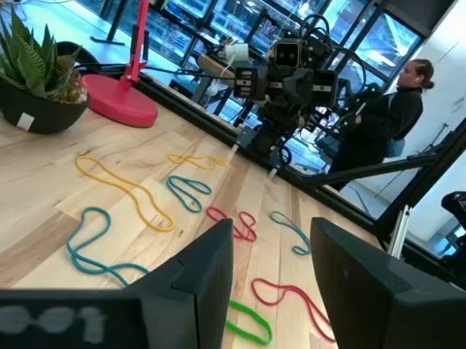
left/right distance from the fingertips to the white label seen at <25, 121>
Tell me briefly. Best guess: 27.4 cm left.
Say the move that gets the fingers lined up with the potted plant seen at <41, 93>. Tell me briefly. It needs 24.2 cm left and 2.5 cm up.
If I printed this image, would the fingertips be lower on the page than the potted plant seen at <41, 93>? Yes.
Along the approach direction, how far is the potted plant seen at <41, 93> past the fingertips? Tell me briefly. 26.5 cm ahead.
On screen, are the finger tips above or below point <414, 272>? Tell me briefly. The finger tips appear above point <414, 272> in the shot.
